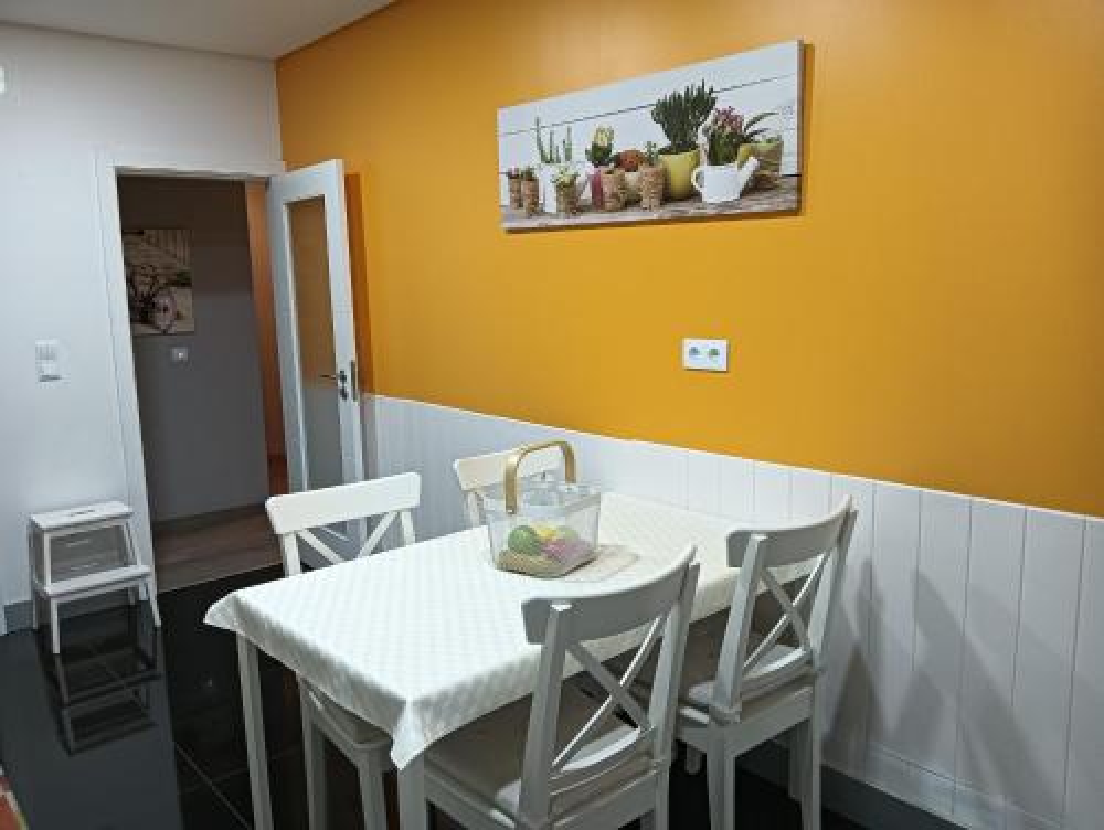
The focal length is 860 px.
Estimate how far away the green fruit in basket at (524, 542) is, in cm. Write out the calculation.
Edge pixels: (506, 542), (542, 542)
Actual size: about 8.1 cm
Size in pixels = 542 - 506 = 36 px
Distance from the camera = focal length * actual size / size in pixels = 860 * 8.1 / 36 = 193.5 cm
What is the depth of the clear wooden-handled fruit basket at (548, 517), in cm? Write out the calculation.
Edge pixels: (544, 442), (544, 578)
Actual size: about 31.0 cm
Size in pixels = 578 - 442 = 136 px
Distance from the camera = focal length * actual size / size in pixels = 860 * 31.0 / 136 = 196.0 cm
